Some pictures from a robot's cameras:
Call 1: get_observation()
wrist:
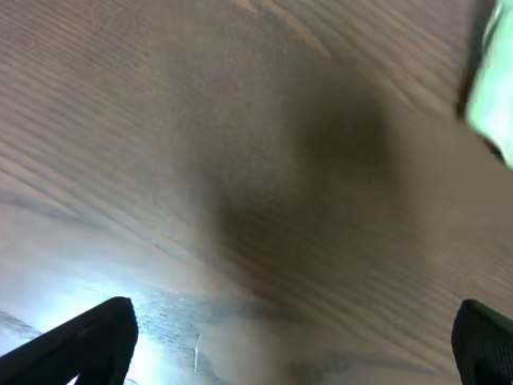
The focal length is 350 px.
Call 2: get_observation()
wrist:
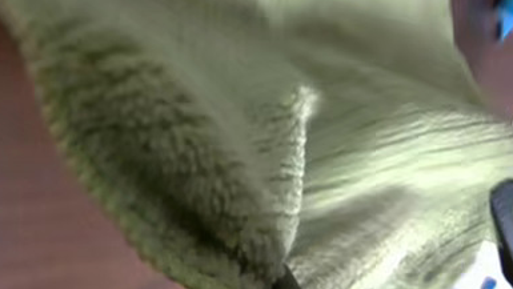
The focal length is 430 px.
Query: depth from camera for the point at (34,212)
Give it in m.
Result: 0.137 meters.
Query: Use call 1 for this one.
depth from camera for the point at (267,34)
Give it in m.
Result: 0.254 meters.
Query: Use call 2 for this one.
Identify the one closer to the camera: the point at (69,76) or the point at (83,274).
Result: The point at (69,76).
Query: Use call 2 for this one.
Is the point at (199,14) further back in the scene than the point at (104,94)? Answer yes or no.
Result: Yes.
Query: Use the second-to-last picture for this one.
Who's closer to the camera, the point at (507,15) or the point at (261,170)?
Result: The point at (261,170).
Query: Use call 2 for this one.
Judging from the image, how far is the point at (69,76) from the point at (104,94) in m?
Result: 0.008 meters.
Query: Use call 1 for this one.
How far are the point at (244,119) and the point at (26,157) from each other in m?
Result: 0.134 meters.
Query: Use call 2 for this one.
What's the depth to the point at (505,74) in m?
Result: 0.625 meters.
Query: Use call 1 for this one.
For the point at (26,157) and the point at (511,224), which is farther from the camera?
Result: The point at (511,224).
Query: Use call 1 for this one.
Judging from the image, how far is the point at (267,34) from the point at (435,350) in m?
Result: 0.263 meters.
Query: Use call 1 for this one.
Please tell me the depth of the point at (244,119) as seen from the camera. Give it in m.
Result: 0.243 meters.
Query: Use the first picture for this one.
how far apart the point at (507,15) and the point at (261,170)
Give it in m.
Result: 0.263 meters.
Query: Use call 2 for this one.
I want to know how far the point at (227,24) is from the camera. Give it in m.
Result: 0.159 meters.
